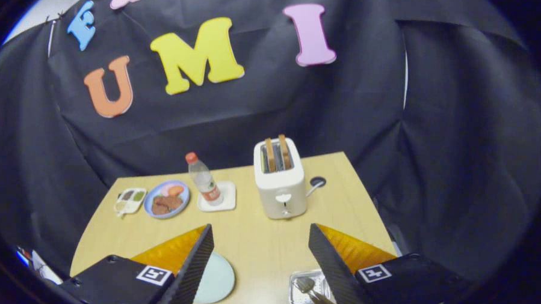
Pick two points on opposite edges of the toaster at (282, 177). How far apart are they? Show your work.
Real span ≈ 12.0 cm
Opposite edges: (255, 184), (304, 172)
Span in the image = √((304 − 255)² + (184 − 172)²) = 50 px
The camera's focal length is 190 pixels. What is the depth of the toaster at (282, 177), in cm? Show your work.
Depth = focal length × real span ÷ span in the image = 190 × 12.0 ÷ 50 = 45.6 cm
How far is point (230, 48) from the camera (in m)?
0.628
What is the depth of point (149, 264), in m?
0.074
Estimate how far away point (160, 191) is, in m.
0.671
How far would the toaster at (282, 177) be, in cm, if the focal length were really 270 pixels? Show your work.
Depth = focal length × real span ÷ span in the image = 270 × 12.0 ÷ 50 = 64.8 cm
